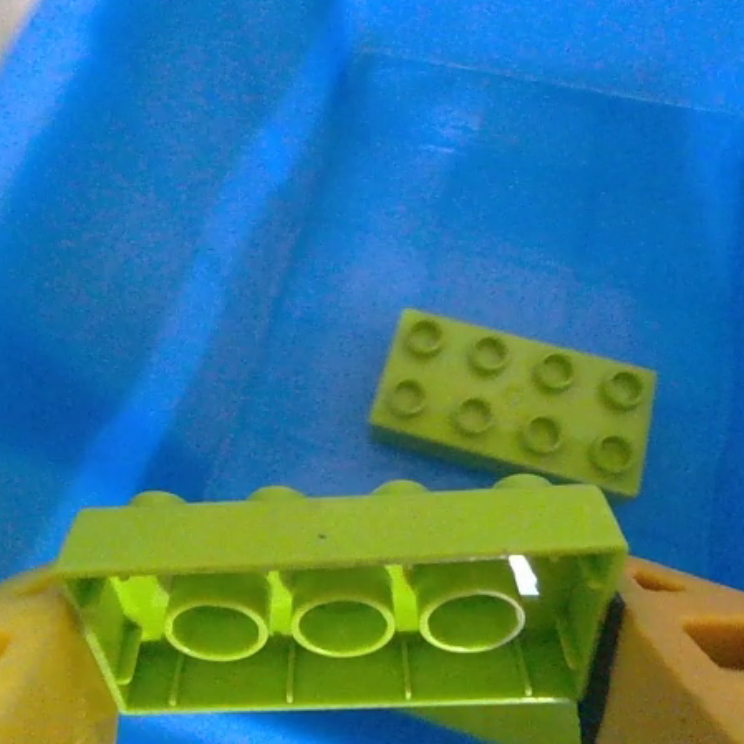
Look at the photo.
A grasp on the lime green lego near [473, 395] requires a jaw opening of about 3.6 centimeters.
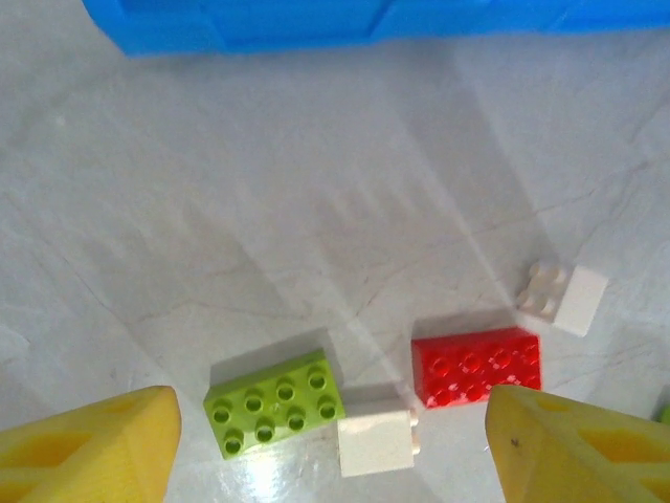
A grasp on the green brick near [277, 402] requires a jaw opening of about 3.4 centimeters.
